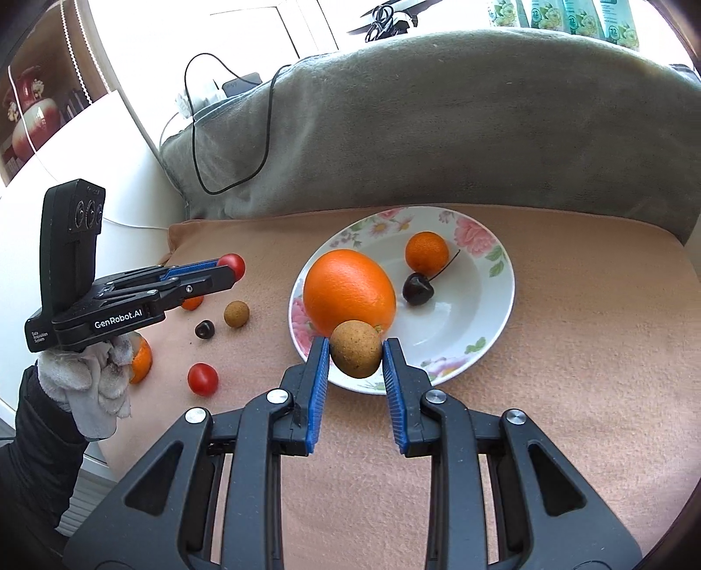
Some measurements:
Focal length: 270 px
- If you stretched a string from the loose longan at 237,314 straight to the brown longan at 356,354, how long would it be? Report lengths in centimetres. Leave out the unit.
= 19.2
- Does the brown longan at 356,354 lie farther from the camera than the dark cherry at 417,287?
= no
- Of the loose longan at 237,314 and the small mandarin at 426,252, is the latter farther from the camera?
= no
